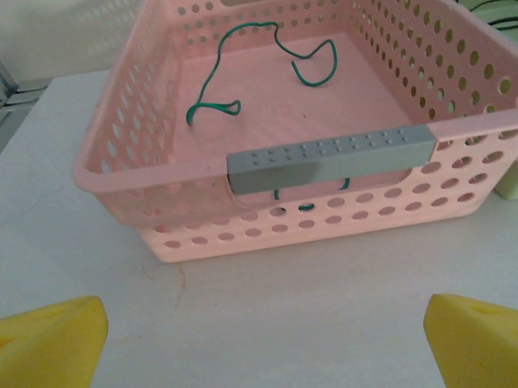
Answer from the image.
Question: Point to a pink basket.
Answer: column 121, row 174

